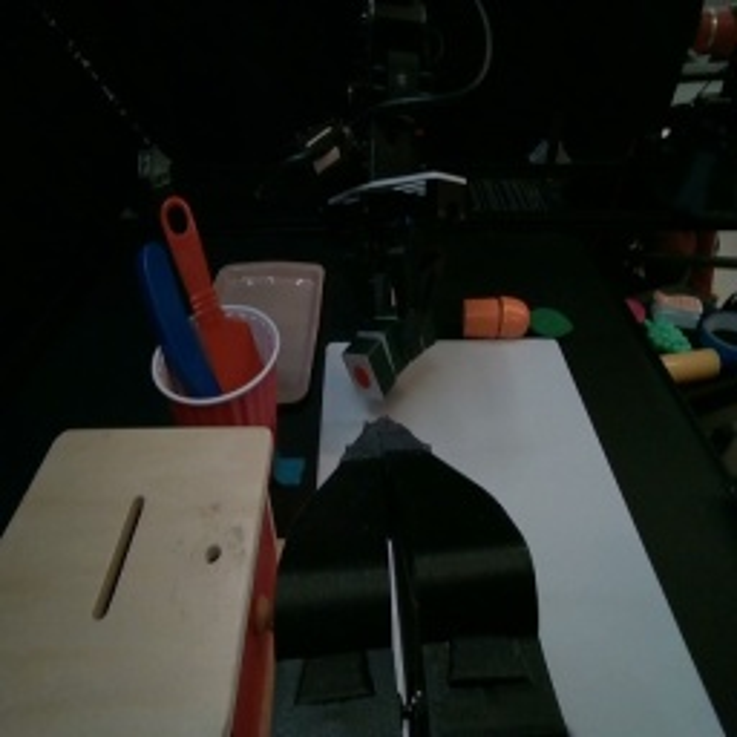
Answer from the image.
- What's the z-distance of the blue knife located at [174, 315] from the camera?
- 31.6 cm.
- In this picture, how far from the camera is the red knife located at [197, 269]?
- 34.0 cm.
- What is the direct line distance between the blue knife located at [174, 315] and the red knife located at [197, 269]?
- 3.8 cm.
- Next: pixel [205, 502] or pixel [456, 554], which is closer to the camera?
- Pixel [456, 554].
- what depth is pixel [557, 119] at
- 74.0 cm.
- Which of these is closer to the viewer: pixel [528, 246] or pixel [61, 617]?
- Pixel [61, 617].
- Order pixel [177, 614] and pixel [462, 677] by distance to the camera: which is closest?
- Pixel [462, 677].
